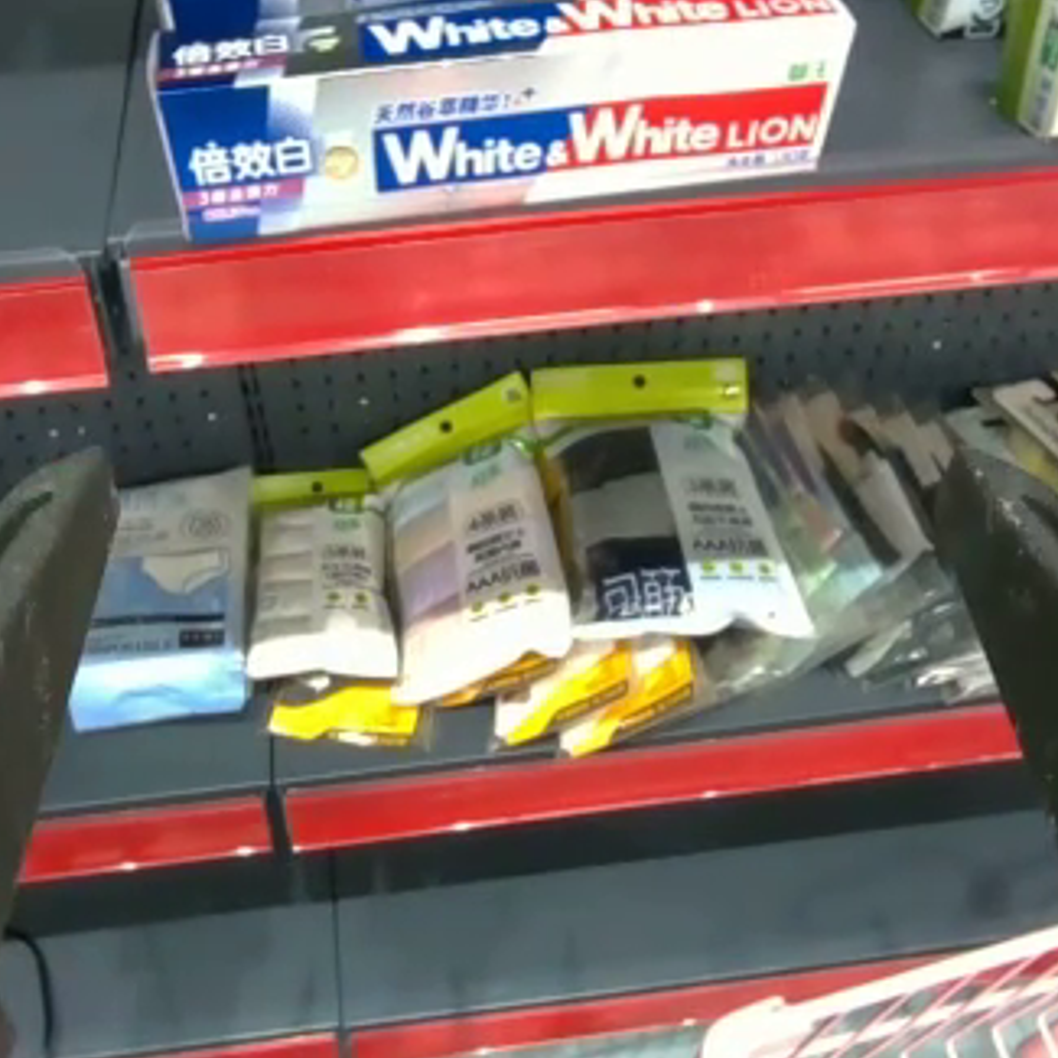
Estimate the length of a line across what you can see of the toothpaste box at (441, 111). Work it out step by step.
Physical span ≈ 22.3 cm
Edges: (167, 140), (841, 71)
Span in pixels = √((841 - 167)² + (140 - 71)²) = 678 px
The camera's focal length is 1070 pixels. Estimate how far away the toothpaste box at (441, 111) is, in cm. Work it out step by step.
Distance from the camera = focal length × physical span / span in pixels = 1070 × 22.3 / 678 = 35.2 cm
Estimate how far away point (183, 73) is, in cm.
33.2
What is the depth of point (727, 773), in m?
0.671
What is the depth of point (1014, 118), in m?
0.397
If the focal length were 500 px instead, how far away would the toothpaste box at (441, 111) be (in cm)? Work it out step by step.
Distance from the camera = focal length × physical span / span in pixels = 500 × 22.3 / 678 = 16.4 cm
